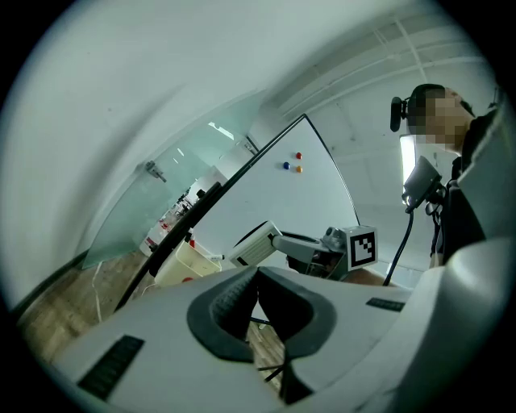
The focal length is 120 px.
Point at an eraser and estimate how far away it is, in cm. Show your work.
Pixel: (255, 244)
Endpoints: (246, 235), (264, 258)
Apparent span = √((264 − 246)² + (258 − 235)²) = 29 px
True span ≈ 5.7 cm
Depth = focal length × true span / apparent span = 120 × 5.7 / 29 = 23.6 cm
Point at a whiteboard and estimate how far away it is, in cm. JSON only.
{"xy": [274, 198], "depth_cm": 42.4}
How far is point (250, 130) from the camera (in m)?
1.910
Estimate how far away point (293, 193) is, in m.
0.465
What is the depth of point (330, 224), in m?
0.589
